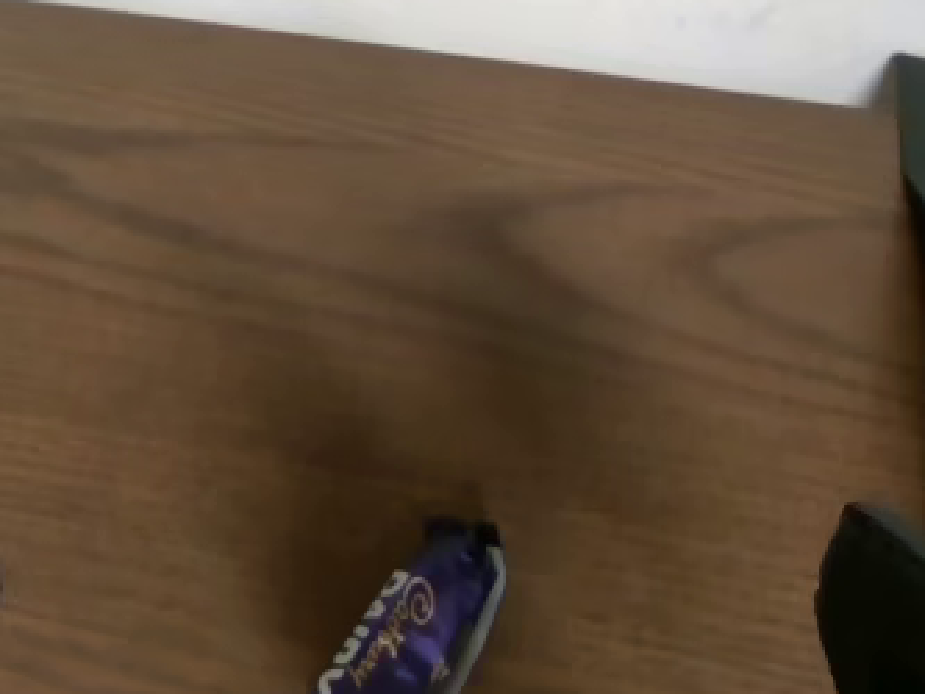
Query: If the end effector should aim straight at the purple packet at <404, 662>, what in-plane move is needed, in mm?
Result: 1 to the right and 140 down
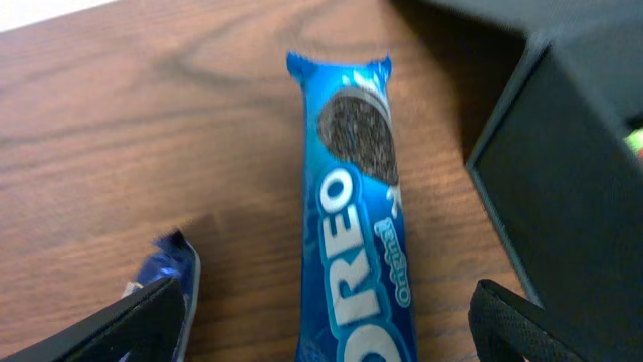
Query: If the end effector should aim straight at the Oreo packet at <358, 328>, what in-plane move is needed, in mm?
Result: 12 to the right and 19 down
